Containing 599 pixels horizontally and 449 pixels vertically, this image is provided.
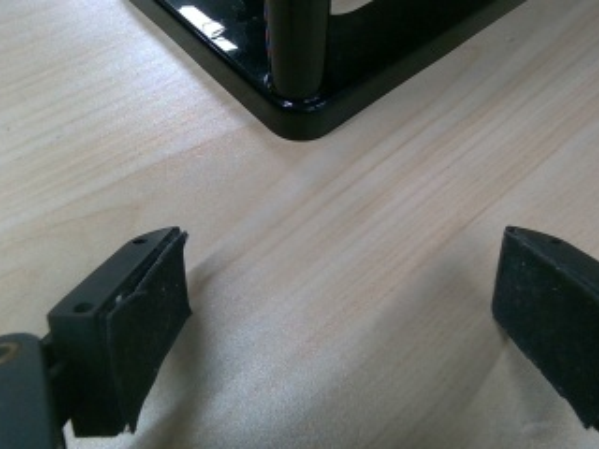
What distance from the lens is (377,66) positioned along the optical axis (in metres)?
0.129

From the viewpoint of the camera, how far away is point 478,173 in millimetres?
124

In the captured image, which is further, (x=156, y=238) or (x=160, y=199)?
(x=160, y=199)

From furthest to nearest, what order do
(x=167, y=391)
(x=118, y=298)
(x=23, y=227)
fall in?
1. (x=23, y=227)
2. (x=167, y=391)
3. (x=118, y=298)

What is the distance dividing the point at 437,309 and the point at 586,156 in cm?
7.5

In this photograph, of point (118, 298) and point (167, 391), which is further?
point (167, 391)

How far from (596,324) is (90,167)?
0.130 metres

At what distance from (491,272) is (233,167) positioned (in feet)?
0.261

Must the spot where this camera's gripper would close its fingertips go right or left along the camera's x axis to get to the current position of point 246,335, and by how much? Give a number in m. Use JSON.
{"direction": "left", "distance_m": 0.023}

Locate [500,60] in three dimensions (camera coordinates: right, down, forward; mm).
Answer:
(74, -60, 149)

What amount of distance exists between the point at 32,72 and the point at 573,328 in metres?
0.176

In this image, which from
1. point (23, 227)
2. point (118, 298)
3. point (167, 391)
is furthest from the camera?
point (23, 227)

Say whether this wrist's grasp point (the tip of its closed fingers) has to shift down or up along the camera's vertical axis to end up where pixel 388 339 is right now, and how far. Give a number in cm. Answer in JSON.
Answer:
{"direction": "down", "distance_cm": 2.1}

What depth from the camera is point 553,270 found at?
71 millimetres

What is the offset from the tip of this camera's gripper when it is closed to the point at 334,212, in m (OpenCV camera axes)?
(0.000, -0.011, 0.004)

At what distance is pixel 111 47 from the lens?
0.150m

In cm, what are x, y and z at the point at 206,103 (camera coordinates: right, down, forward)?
(-3.1, -4.1, 13.7)

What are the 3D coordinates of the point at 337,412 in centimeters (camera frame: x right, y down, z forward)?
(0.9, 4.3, 9.2)

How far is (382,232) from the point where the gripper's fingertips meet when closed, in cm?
1.4

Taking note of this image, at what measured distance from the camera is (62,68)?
0.145m

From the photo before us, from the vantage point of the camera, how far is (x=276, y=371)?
0.316 feet

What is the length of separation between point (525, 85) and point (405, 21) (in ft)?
0.158

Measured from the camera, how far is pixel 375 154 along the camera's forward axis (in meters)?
0.127

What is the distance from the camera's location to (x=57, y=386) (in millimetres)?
59

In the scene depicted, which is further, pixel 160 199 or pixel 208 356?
pixel 160 199

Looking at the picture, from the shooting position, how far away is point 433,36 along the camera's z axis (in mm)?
137

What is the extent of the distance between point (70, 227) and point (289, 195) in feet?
0.205
